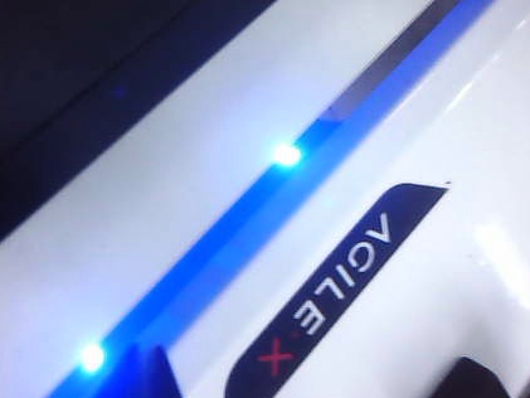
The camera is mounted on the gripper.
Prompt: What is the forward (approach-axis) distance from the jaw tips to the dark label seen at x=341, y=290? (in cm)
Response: The dark label seen at x=341, y=290: 12 centimetres.

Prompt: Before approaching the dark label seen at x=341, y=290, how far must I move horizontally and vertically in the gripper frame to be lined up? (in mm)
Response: You'd move 69 millimetres right and 104 millimetres down.

